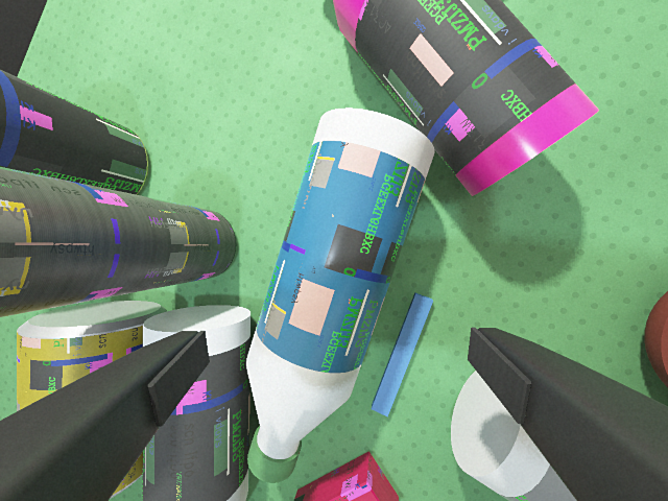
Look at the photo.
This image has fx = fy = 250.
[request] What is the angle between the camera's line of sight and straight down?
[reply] 11 deg
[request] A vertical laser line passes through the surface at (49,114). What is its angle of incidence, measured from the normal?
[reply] 90 deg
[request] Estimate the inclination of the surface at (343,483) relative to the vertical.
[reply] 0 deg
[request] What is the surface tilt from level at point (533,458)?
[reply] 10 deg
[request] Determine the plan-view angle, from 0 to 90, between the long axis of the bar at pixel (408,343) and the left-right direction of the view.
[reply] 70 deg
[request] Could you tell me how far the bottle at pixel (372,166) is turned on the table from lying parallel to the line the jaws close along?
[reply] 71 deg
